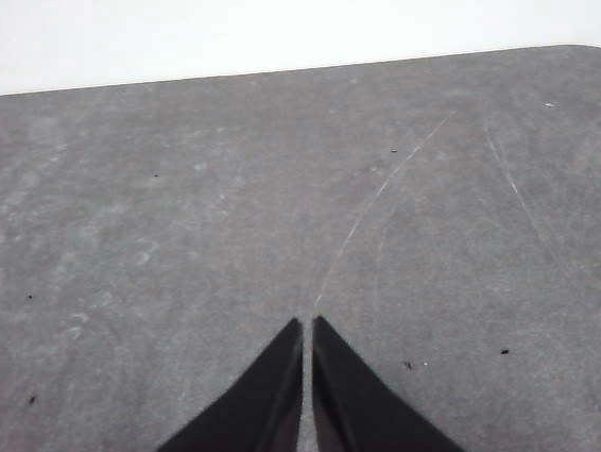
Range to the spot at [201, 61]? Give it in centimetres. 66.6 cm
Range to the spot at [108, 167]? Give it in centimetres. 46.9 cm
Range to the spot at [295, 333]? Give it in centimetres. 11.3 cm
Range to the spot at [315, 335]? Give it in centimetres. 11.0 cm
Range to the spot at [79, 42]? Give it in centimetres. 63.6 cm
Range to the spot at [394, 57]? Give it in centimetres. 69.2 cm
